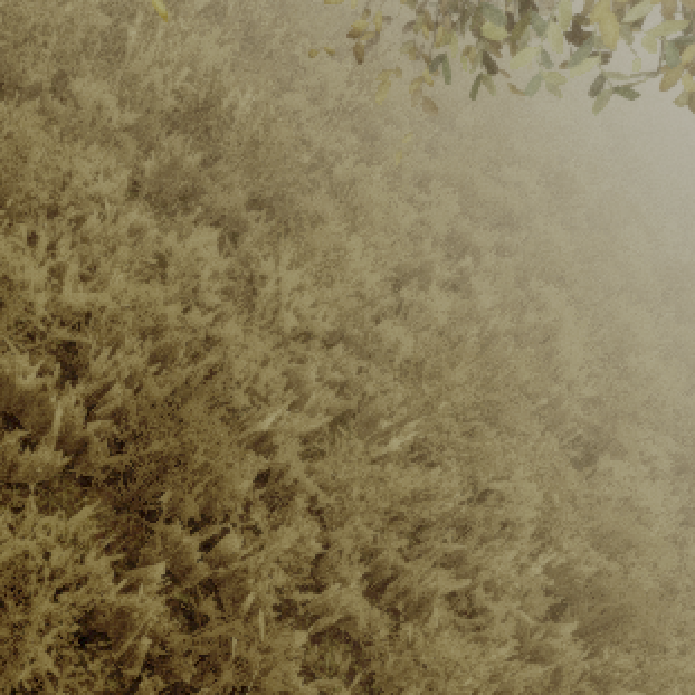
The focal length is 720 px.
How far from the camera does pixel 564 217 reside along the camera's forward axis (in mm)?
9877

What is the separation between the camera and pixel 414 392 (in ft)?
15.2

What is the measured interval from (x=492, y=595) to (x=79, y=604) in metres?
2.34

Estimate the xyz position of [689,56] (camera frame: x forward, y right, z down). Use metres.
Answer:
(3.91, 1.71, -1.45)

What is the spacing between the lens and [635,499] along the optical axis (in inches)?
239

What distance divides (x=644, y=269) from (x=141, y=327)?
25.2 ft

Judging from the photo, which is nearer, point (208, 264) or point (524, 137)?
point (208, 264)

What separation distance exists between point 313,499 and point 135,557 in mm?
1111

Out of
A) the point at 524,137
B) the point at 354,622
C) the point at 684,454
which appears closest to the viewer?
the point at 354,622

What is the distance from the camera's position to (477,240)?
7.40 m

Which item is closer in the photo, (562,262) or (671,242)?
(562,262)

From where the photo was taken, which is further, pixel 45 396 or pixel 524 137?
pixel 524 137

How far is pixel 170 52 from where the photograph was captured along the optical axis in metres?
4.94

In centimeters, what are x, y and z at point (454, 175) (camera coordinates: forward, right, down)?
(760, 106, -172)

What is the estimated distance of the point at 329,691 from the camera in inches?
130

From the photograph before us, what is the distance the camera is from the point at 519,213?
8902mm

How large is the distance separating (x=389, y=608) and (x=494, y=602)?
62 cm

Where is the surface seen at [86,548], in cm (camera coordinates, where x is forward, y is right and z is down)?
(304, -117, 90)

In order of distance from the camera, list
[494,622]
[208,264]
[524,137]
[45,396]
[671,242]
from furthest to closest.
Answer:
[671,242]
[524,137]
[208,264]
[494,622]
[45,396]

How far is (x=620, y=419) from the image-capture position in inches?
271

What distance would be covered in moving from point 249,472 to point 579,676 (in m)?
2.31

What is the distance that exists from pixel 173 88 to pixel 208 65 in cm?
53

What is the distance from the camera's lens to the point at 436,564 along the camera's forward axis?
14.5 ft
